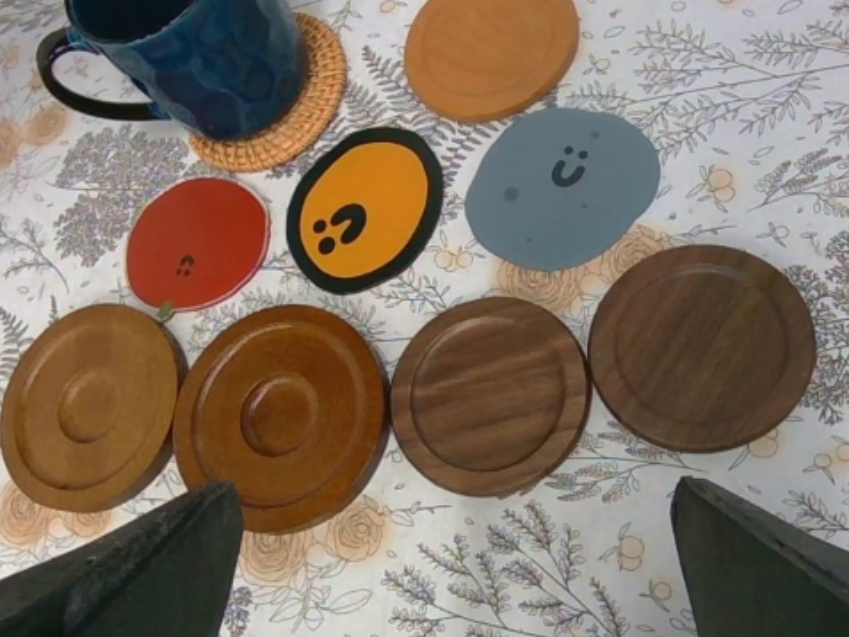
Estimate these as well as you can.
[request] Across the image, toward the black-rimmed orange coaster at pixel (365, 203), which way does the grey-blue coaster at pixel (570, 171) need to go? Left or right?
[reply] left
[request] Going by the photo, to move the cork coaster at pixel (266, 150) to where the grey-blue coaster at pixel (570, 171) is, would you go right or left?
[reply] right
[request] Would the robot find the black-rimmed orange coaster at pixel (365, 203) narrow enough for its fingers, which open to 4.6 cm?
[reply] no
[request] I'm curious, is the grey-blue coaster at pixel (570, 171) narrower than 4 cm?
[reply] no
